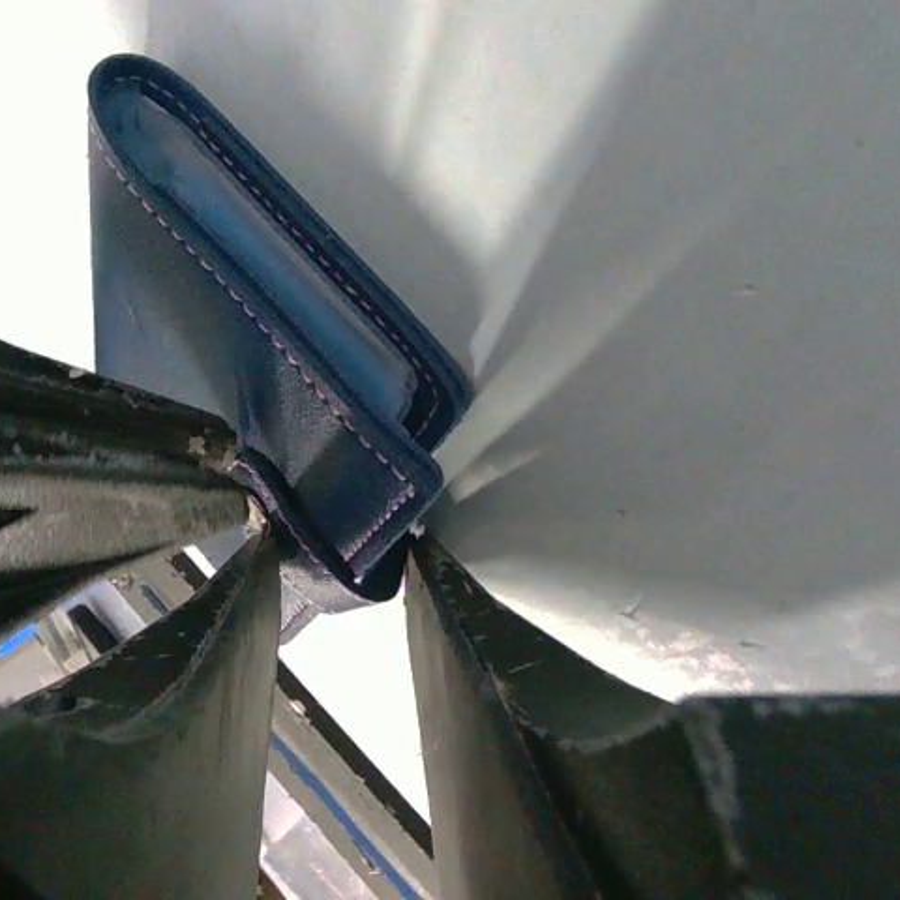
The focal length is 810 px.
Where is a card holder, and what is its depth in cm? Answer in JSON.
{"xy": [254, 323], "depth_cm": 11.8}
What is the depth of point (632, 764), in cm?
4.1
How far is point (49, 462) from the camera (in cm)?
10.8
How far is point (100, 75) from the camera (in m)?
0.116
